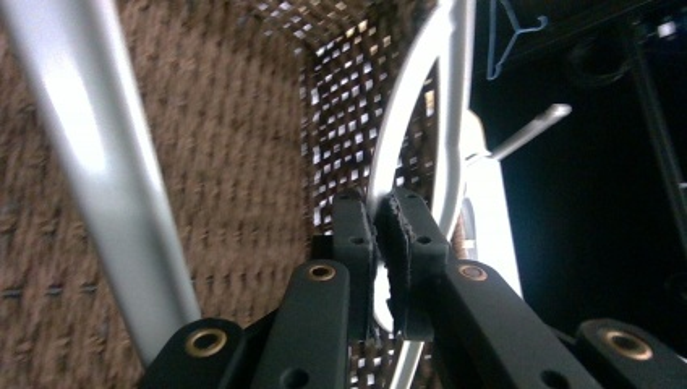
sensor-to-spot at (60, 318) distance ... 0.15 meters
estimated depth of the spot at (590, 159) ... 1.36 meters
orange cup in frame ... no
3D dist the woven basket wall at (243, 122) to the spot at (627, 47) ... 1.66 meters
